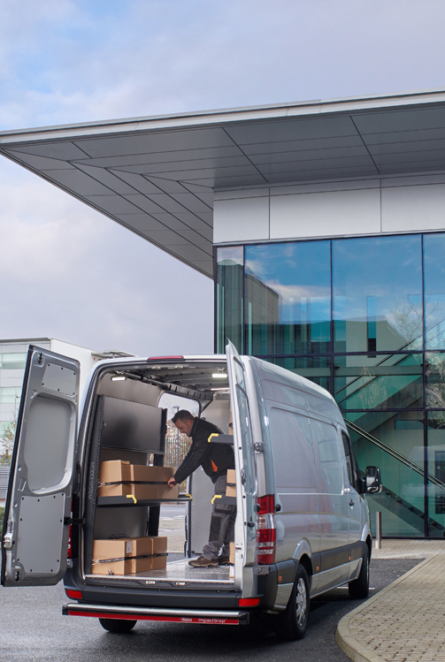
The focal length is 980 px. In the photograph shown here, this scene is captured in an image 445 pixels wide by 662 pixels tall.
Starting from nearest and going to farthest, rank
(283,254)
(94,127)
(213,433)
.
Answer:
1. (213,433)
2. (94,127)
3. (283,254)

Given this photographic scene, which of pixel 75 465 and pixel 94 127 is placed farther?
pixel 94 127

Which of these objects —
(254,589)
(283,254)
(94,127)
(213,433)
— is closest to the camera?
(254,589)

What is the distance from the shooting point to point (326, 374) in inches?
859

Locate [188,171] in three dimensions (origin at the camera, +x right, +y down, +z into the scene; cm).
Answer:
(-73, -343, 2136)

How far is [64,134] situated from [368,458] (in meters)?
9.31

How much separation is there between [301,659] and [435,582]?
545cm

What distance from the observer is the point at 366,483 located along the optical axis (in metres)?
12.6

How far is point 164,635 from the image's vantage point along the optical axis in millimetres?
9233

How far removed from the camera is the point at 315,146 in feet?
66.3

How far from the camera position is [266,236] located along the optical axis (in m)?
22.6

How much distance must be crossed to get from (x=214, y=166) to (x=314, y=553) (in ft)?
43.0

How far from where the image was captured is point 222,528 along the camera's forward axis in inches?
379

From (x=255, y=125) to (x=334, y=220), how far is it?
4093 millimetres

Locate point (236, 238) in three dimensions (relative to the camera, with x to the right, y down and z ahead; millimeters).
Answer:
(320, -2118, 22695)

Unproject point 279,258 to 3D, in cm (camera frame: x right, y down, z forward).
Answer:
(128, -163, 2242)

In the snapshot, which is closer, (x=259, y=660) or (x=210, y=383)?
(x=259, y=660)

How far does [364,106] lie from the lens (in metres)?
18.3

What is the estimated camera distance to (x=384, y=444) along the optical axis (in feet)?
69.7

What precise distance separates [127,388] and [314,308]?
497 inches

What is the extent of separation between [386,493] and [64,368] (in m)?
14.1

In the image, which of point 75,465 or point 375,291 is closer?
point 75,465

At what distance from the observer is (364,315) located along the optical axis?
21.9 metres
